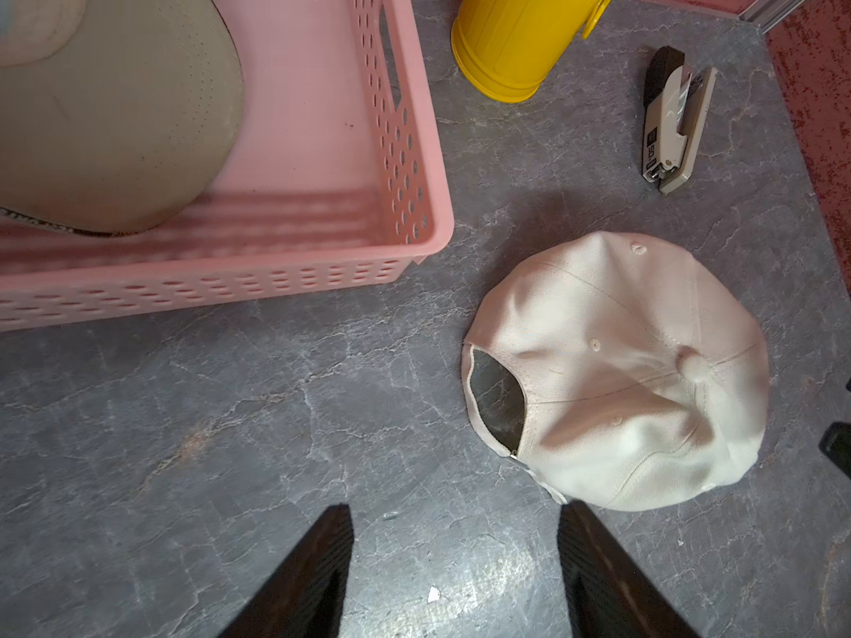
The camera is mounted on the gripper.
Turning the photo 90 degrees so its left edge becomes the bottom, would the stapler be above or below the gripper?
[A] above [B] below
[A]

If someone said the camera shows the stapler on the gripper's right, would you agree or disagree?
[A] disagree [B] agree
[B]

